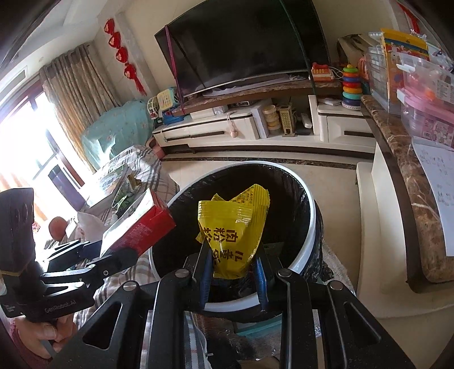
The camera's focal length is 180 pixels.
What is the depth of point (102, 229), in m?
0.250
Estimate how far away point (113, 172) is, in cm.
49.0
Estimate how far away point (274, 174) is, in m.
0.229
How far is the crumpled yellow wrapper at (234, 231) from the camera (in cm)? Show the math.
Actual size ≈ 3.9 cm
Edge pixels: (200, 229), (262, 233)
Size in the image = sqrt((262 - 200)^2 + (233 - 229)^2) = 62 px
Distance from the camera = focal length * actual size / size in the image = 180 * 3.9 / 62 = 11.3 cm
